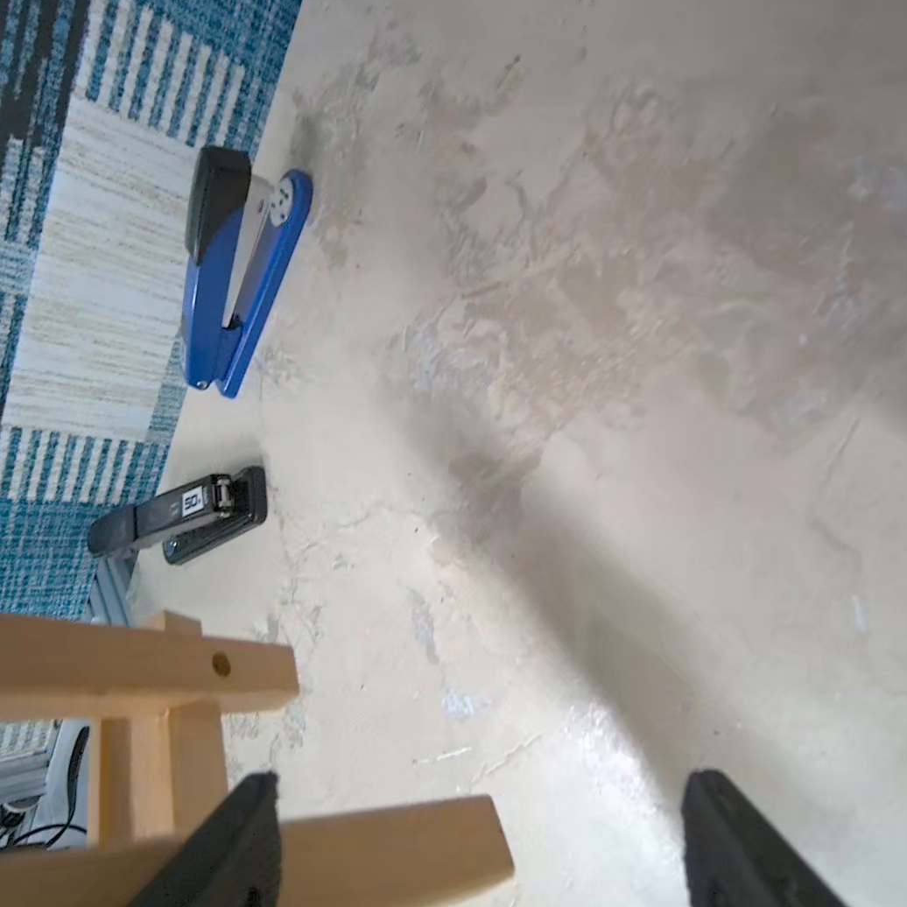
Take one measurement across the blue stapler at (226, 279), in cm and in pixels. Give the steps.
Physical size ≈ 13.7 cm
Opposite edges: (197, 388), (255, 177)
Apparent size = sqrt((255 - 197)^2 + (388 - 177)^2) = 219 px
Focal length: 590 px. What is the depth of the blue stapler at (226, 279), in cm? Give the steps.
Depth = focal length * physical size / apparent size = 590 * 13.7 / 219 = 36.9 cm
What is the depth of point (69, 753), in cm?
55.9
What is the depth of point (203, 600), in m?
0.44
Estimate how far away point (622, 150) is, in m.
0.23
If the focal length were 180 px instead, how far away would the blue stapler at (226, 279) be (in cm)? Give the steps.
Depth = focal length * physical size / apparent size = 180 * 13.7 / 219 = 11.3 cm
